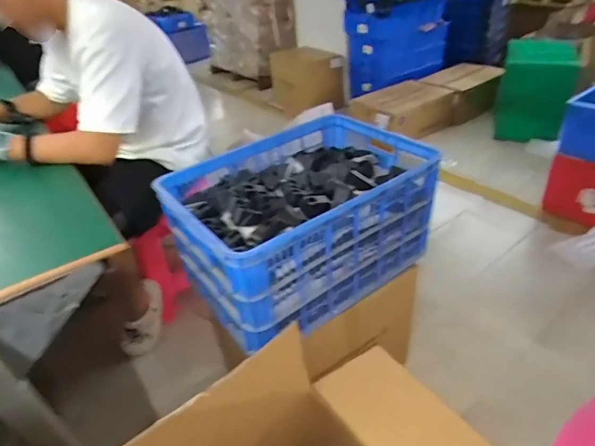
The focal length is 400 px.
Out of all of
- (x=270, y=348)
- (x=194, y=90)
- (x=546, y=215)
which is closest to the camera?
(x=270, y=348)

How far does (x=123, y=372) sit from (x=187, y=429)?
36.14 inches

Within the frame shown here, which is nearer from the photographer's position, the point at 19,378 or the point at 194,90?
the point at 19,378

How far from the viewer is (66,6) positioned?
3.408ft

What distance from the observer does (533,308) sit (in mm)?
1345

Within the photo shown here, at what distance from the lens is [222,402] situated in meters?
0.641

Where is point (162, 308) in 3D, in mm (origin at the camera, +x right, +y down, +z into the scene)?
(-472, 299, 1396)

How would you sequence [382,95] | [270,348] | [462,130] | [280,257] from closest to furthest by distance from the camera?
[270,348], [280,257], [382,95], [462,130]

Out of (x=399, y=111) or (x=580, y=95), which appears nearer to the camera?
(x=580, y=95)

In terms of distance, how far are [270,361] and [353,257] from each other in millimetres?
319

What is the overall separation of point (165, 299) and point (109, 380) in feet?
1.098

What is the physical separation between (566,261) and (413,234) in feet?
2.696

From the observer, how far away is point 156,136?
1202 mm

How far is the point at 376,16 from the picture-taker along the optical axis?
243.2 cm

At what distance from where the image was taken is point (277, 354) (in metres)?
0.673

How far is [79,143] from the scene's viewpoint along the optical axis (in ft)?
3.188

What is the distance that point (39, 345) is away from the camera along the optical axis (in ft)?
2.285

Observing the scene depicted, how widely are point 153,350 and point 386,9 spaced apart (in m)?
2.216

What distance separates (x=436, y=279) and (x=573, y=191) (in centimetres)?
61.2

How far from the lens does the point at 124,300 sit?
134.7cm

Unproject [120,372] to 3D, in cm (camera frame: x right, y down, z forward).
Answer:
(-62.0, 52.7, 140.4)

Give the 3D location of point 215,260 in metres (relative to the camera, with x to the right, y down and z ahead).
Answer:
(-0.162, 0.074, 0.796)

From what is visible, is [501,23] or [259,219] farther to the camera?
[501,23]
